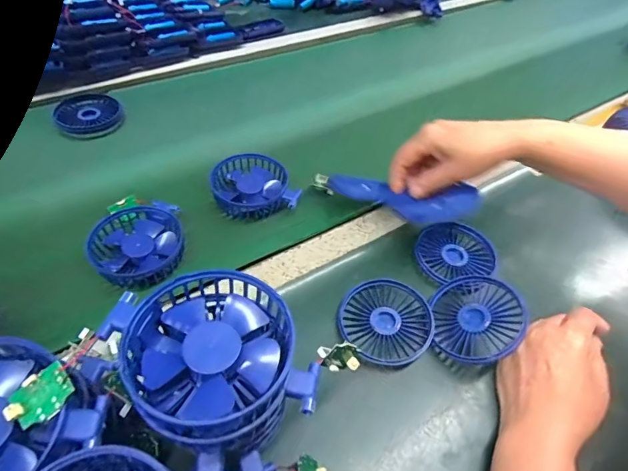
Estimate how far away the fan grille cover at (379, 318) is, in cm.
40.5
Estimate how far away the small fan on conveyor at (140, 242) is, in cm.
43.7
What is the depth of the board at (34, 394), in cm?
21.3
